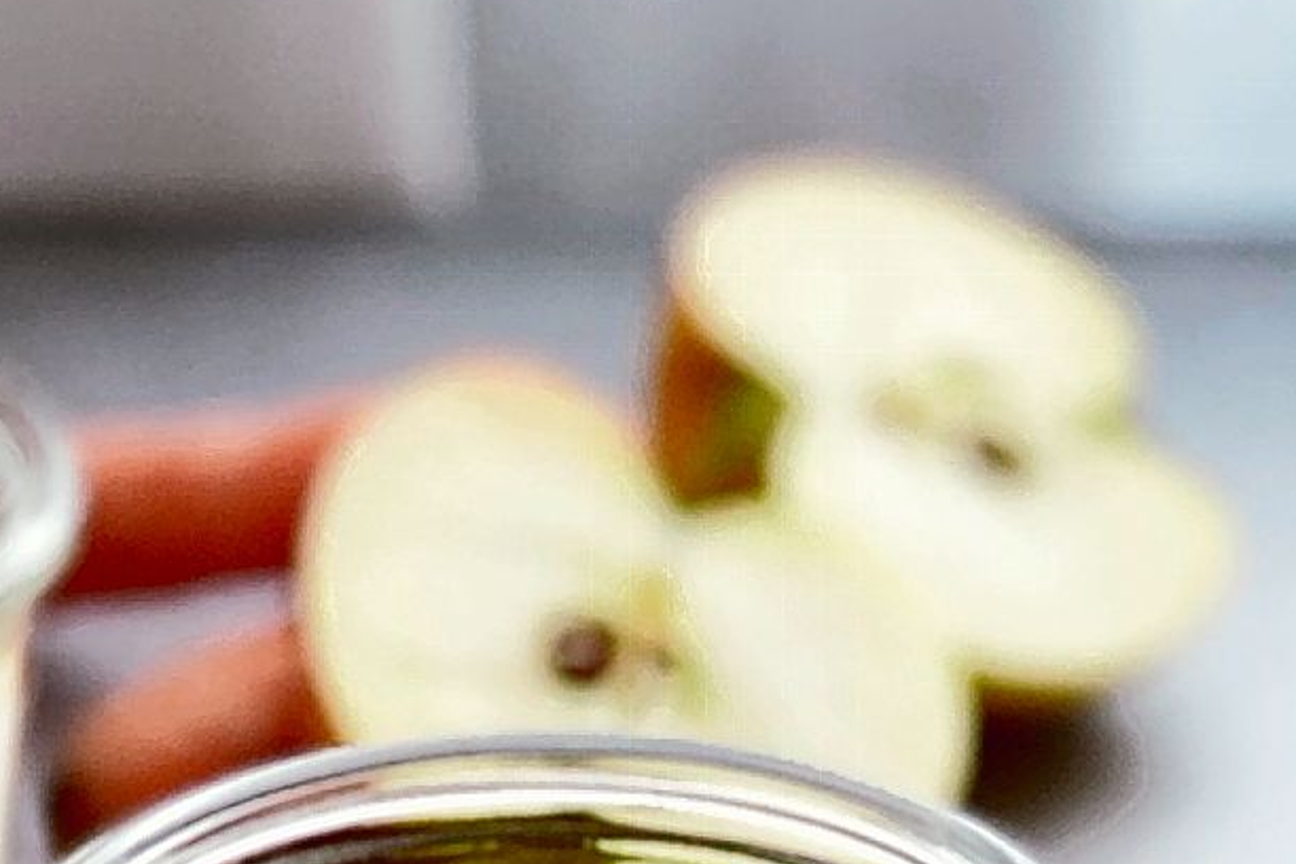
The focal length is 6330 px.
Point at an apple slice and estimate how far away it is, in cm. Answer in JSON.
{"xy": [600, 591], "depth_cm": 63.4}
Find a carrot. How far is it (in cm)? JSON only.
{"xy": [200, 492], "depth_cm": 69.4}
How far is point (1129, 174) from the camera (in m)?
0.807
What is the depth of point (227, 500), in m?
0.694
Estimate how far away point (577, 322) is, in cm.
77.5
